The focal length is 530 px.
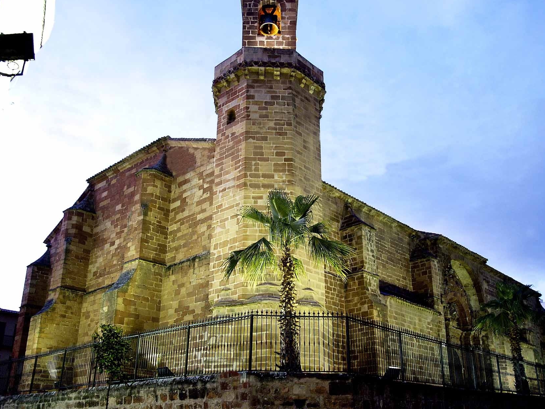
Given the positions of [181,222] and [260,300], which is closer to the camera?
[260,300]

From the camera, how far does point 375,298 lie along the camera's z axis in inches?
659

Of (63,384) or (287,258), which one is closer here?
(287,258)

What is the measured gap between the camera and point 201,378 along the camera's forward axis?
1005 centimetres

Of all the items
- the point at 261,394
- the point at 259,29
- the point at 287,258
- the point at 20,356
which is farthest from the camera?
the point at 20,356

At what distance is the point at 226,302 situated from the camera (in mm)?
12993

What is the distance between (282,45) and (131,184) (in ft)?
27.6

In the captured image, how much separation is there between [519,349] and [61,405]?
15932 millimetres

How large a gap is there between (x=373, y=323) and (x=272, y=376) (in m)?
2.78

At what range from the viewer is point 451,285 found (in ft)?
77.5

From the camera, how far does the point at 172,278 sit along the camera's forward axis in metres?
17.1

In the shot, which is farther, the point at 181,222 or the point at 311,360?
the point at 181,222

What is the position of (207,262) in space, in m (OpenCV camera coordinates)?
(-1.97, 1.76, 16.06)

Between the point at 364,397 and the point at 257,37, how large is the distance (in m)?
11.5

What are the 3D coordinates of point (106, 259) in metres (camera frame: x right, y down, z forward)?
(-6.26, 2.08, 20.02)

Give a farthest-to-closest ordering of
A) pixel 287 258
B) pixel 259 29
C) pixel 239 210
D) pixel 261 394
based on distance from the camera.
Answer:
pixel 259 29 → pixel 239 210 → pixel 287 258 → pixel 261 394

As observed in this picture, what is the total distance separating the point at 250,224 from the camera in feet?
45.1

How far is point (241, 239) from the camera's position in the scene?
13623 millimetres

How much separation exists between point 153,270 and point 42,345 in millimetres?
4957

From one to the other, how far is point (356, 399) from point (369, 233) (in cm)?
932

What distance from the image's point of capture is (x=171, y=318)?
16.5 metres

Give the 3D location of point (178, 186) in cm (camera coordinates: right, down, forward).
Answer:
(-332, -63, 1881)

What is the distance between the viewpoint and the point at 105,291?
679 inches
